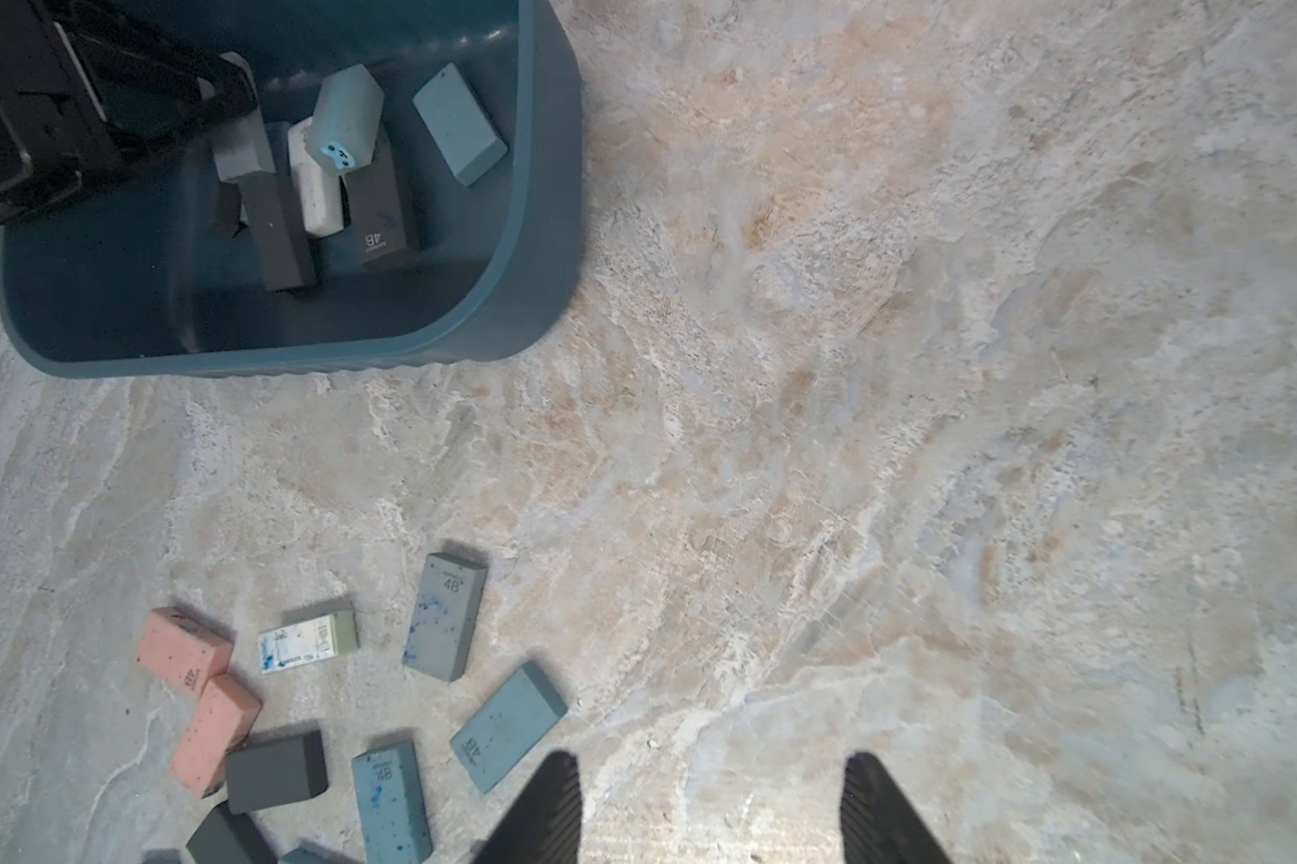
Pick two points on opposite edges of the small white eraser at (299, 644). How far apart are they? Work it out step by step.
Actual span ~ 4.5 cm
Edges: (259, 655), (355, 629)
Span in pixels = sqrt((355 - 259)**2 + (655 - 629)**2) = 99 px
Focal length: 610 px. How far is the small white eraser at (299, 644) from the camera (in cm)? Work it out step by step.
Depth = focal length * actual span / span in pixels = 610 * 4.5 / 99 = 27.7 cm
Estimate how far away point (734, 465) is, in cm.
23.4
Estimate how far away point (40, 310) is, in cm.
25.3
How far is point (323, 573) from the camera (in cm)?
27.6
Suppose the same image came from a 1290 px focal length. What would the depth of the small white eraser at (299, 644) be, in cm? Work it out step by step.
Depth = focal length * actual span / span in pixels = 1290 * 4.5 / 99 = 58.6 cm
